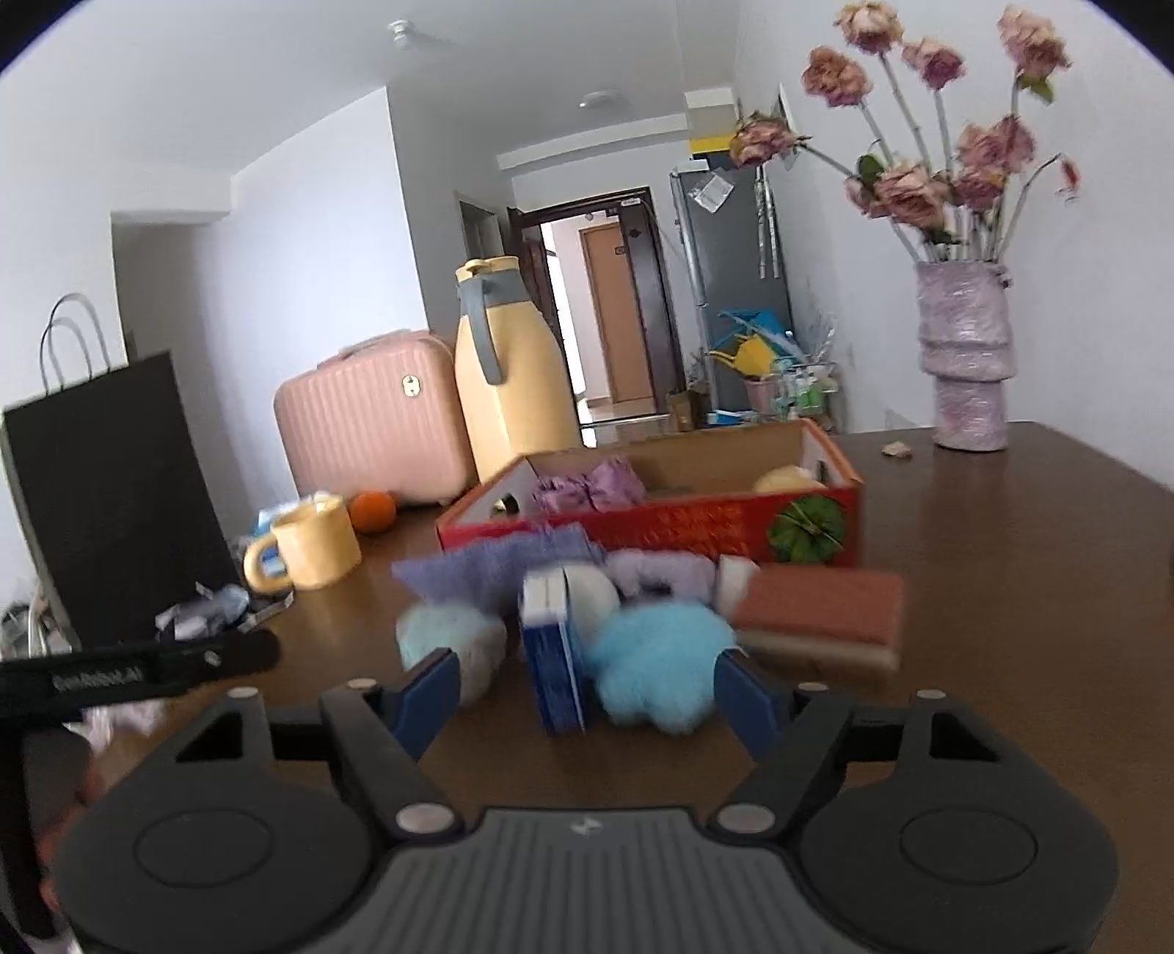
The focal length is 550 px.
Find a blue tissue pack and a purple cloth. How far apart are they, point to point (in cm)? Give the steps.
Blue tissue pack: at (550, 660), depth ≈ 26.3 cm
Purple cloth: at (499, 566), depth ≈ 34.9 cm
Gap in the image plane ≈ 5.6 cm
Depth gap = 34.9 - 26.3 = 8.6 cm
Total distance = √(gap in the image plane² + depth gap²) = √(5.6² + 8.6²) = 10.3 cm
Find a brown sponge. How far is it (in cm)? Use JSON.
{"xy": [823, 612], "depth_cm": 28.1}
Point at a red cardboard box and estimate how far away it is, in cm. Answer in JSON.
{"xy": [660, 524], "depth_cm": 38.2}
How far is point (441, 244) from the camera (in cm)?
291.1
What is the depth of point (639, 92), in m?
2.942
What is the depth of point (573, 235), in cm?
457.2
